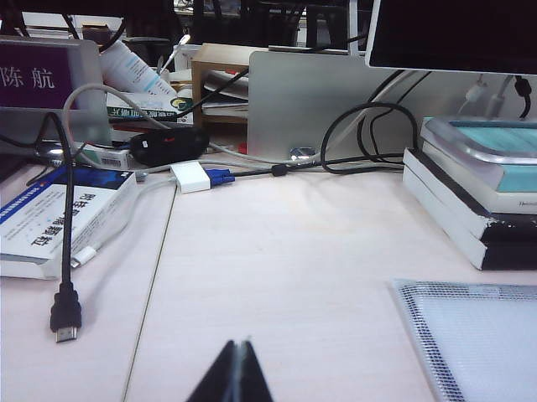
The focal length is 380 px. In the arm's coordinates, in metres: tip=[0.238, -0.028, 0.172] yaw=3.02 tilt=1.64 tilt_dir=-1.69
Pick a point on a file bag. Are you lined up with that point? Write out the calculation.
File bag: pixel (482, 336)
Spot straight below the gripper: below the image
Gap right in the image ≈ 0.179 m
Gap up in the image ≈ 0.165 m
Image right, in the arm's axes = (cos(yaw), sin(yaw)) = (cos(3.02), sin(3.02)) = (-0.993, 0.121)
Image up, in the arm's axes = (-sin(yaw), cos(yaw)) = (-0.121, -0.993)
Move = gap right × image right + gap up × image up = 0.179 × (-0.993, 0.121) + 0.165 × (-0.121, -0.993) = (-0.198, -0.142) m
Goal = tip + move = (0.238, -0.028) + (-0.198, -0.142) = (0.040, -0.170) m
Length of the move = √((-0.198)² + (-0.142)²) = 0.244 m
Lined up (within 0.02 m)? 0.244 ≥ 0.02, so no
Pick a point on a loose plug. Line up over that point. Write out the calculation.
Loose plug: pixel (64, 318)
Spot straight below the gripper: below the image
Gap right in the image ≈ -0.143 m
Gap up in the image ≈ 0.148 m
Image right, in the arm's axes = (cos(yaw), sin(yaw)) = (cos(3.02), sin(3.02)) = (-0.993, 0.121)
Image up, in the arm's axes = (-sin(yaw), cos(yaw)) = (-0.121, -0.993)
Move = gap right × image right + gap up × image up = -0.143 × (-0.993, 0.121) + 0.148 × (-0.121, -0.993) = (0.124, -0.164) m
Goal = tip + move = (0.238, -0.028) + (0.124, -0.164) = (0.362, -0.192) m
Length of the move = √(0.124² + (-0.164)²) = 0.206 m
Already lined up (within 0.02 m)? 0.206 ≥ 0.02, so no
